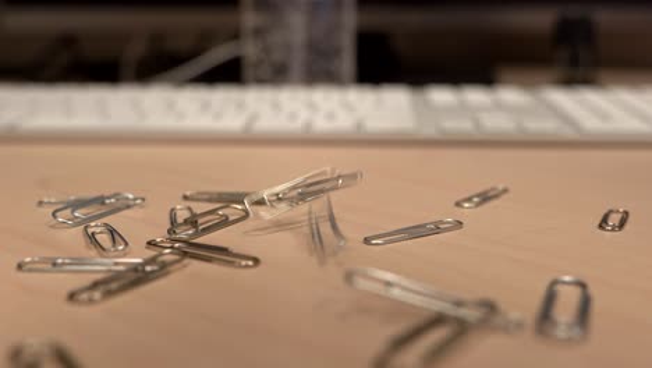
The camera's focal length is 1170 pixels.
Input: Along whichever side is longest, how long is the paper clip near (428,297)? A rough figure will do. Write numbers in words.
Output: Three centimetres.
